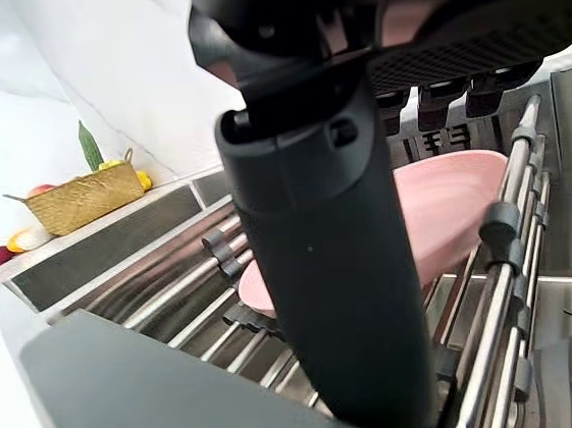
the woven fruit basket at column 76, row 203 distance from lens: 75.8 centimetres
camera-to-plate at column 453, row 195 distance: 23.5 centimetres
camera distance the surface at column 49, row 122 minus the surface at column 396, row 381: 85.6 centimetres
the surface at column 508, row 379 camera depth: 9.3 centimetres
camera-to-surface at column 279, row 415 distance: 8.0 centimetres
the surface at column 483, row 308 camera range: 10.2 centimetres
